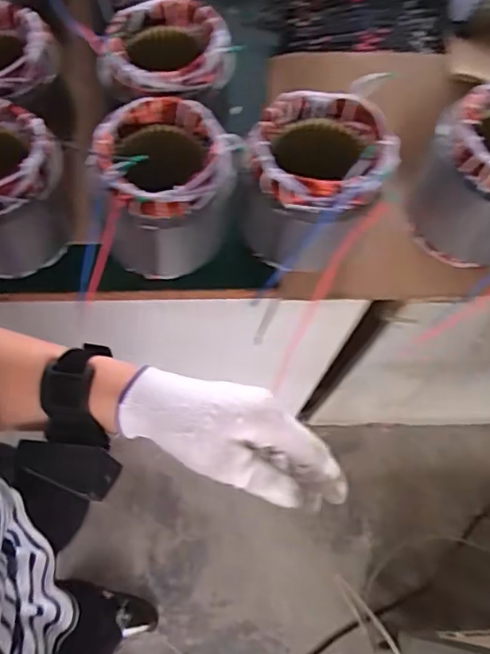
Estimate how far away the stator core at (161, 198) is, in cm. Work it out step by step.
Endpoints: (161, 96), (161, 280)
True size ~ 20.7 cm
Size in pixels = 280 - 96 = 184 px
Focal length ~ 560 px
Distance = focal length * true size / size in pixels = 560 * 20.7 / 184 = 63.0 cm
